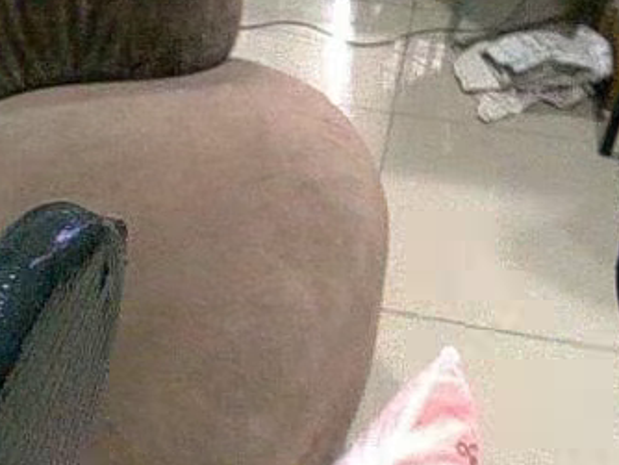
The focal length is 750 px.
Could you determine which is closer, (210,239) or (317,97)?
(210,239)

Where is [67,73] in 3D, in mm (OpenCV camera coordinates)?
(-290, -192, 898)

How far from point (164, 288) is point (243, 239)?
0.083 meters

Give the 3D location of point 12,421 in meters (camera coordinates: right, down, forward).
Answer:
(-0.026, 0.017, 0.069)

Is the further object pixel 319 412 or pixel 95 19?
pixel 95 19

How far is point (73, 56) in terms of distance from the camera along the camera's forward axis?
0.890 meters

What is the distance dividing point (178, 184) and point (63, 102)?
23.8 centimetres

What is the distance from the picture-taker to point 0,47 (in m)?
0.850

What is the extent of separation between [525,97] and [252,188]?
3.530ft

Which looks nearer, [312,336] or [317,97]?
[312,336]

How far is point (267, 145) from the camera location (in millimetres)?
759

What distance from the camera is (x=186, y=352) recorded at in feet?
1.832

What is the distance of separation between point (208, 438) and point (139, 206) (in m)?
0.234

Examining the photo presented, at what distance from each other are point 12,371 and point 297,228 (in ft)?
1.969

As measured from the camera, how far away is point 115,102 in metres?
0.842

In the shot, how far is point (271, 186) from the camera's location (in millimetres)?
706

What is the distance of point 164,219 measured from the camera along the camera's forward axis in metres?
0.659

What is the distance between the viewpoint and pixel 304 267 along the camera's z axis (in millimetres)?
638

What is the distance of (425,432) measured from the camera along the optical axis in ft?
1.908

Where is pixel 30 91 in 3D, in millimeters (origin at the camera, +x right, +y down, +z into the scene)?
(-326, -165, 877)
